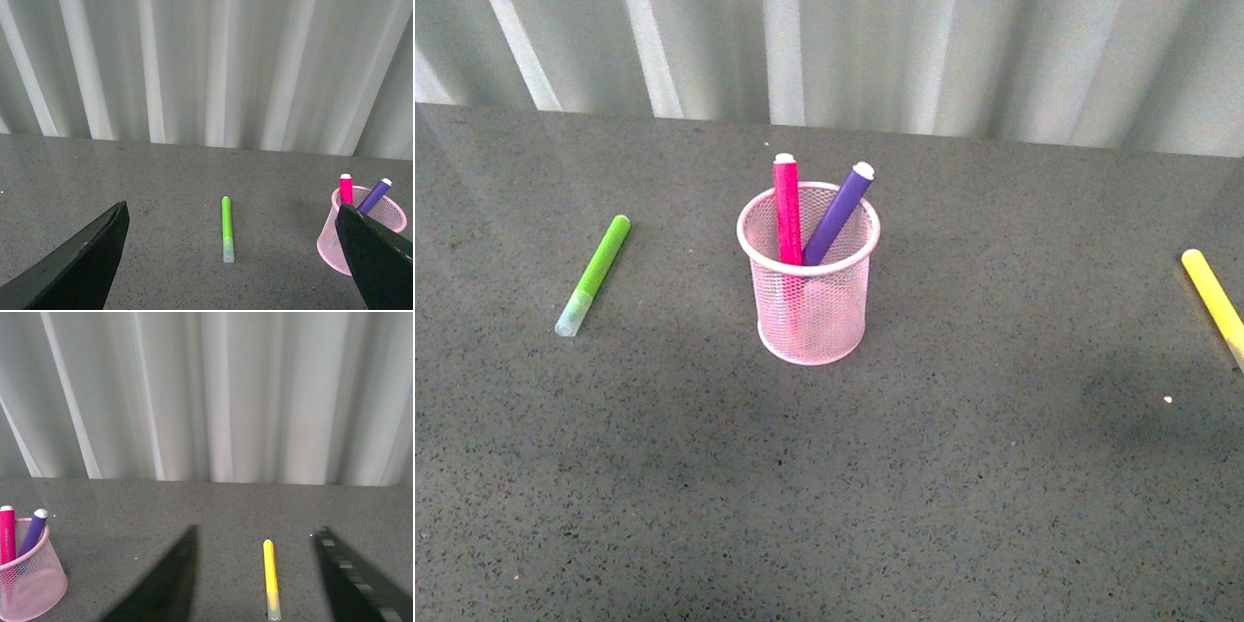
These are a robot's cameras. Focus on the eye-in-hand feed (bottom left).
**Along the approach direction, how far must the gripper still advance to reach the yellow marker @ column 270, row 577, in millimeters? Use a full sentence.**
Along the gripper's pointing direction, the yellow marker @ column 270, row 577 lies ahead of the fingertips by 189 mm.

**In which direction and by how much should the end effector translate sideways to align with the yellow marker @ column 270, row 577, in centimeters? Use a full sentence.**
The lateral offset of the yellow marker @ column 270, row 577 from the gripper fingertips is 4.4 cm right.

